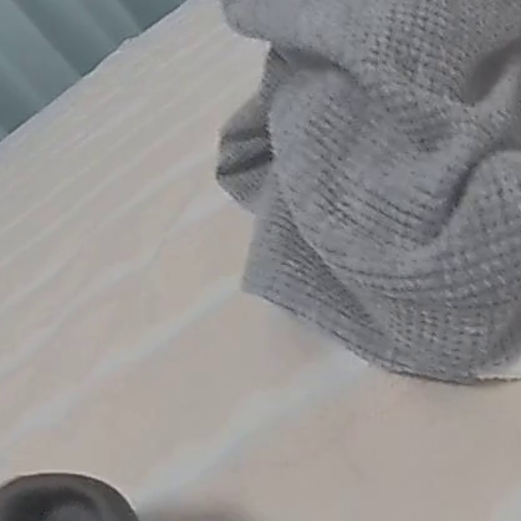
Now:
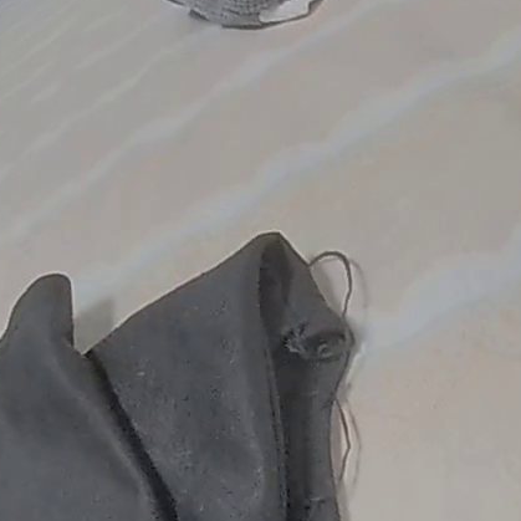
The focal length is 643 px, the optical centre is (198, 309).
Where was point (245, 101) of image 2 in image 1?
out of view
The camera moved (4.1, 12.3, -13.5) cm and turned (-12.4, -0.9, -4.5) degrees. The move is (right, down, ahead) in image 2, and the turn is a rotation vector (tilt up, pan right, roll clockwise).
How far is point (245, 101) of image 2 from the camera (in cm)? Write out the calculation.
Same point in image 1: out of view, so can't triangulate
Depth by eye ≈ 24.7 cm
